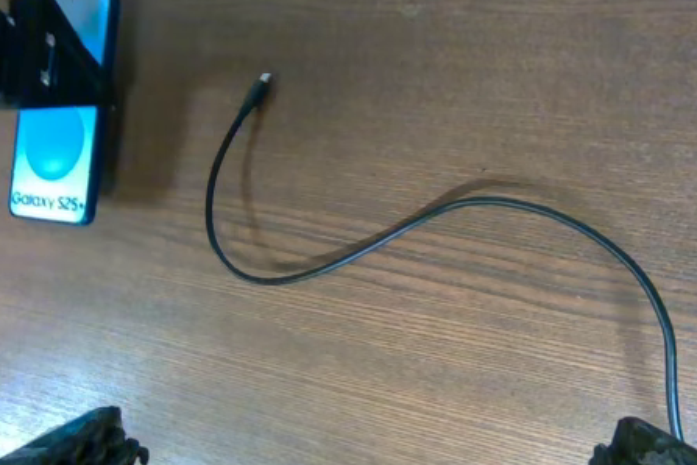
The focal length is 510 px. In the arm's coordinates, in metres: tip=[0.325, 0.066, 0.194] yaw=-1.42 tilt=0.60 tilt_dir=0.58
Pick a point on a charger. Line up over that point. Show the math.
Charger: pixel (392, 236)
Going straight down, the gripper lands at: (470, 350)
Offset right in the image ≈ -0.045 m
Offset up in the image ≈ 0.068 m
Image right, in the arm's axes = (cos(yaw), sin(yaw)) = (cos(-1.42), sin(-1.42)) = (0.150, -0.989)
Image up, in the arm's axes = (-sin(yaw), cos(yaw)) = (0.989, 0.150)
Move = offset right × image right + offset up × image up = -0.045 × (0.150, -0.989) + 0.068 × (0.989, 0.150) = (0.061, 0.055) m
Target = tip + move = (0.325, 0.066) + (0.061, 0.055) = (0.386, 0.121) m
Distance to move = √(0.061² + 0.055²) = 0.082 m
Lined up before moving (within 0.02 m)? 0.082 ≥ 0.02, so no
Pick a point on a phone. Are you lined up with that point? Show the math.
Phone: pixel (61, 170)
Going straight down, the gripper lands at: (470, 350)
Offset right in the image ≈ -0.262 m
Offset up in the image ≈ 0.114 m
Image right, in the arm's axes = (cos(yaw), sin(yaw)) = (cos(-1.42), sin(-1.42)) = (0.150, -0.989)
Image up, in the arm's axes = (-sin(yaw), cos(yaw)) = (0.989, 0.150)
Move = offset right × image right + offset up × image up = -0.262 × (0.150, -0.989) + 0.114 × (0.989, 0.150) = (0.073, 0.276) m
Target = tip + move = (0.325, 0.066) + (0.073, 0.276) = (0.398, 0.342) m
Distance to move = √(0.073² + 0.276²) = 0.285 m
Lined up (within 0.02 m)? 0.285 ≥ 0.02, so no
